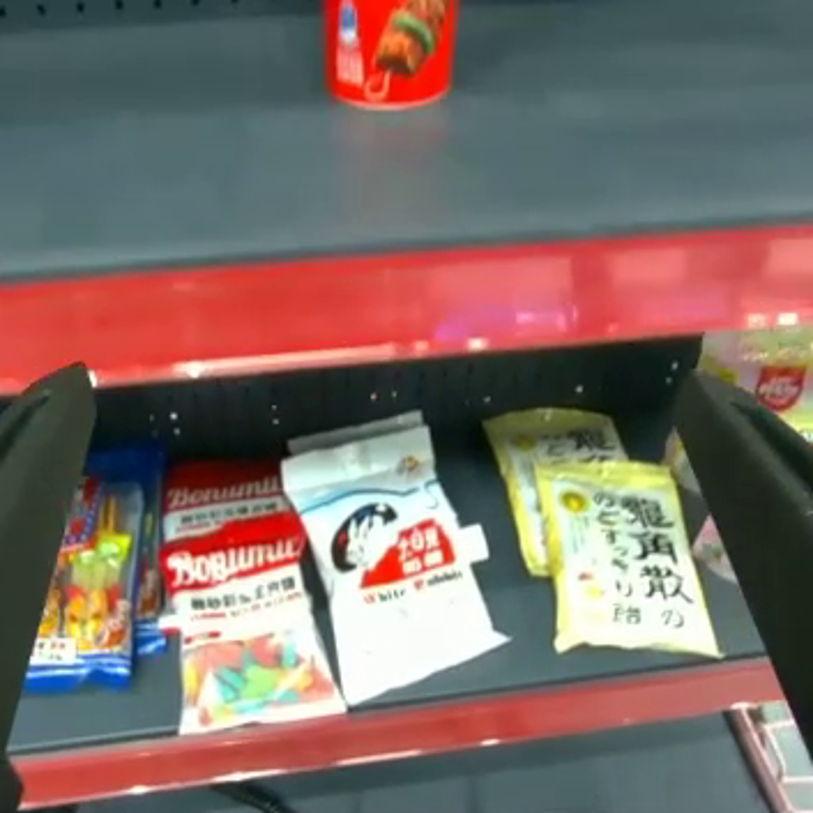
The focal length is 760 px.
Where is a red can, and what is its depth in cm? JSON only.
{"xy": [367, 47], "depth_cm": 37.4}
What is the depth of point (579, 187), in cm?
32.0
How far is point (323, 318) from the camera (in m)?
0.29
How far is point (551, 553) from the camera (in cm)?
66.9
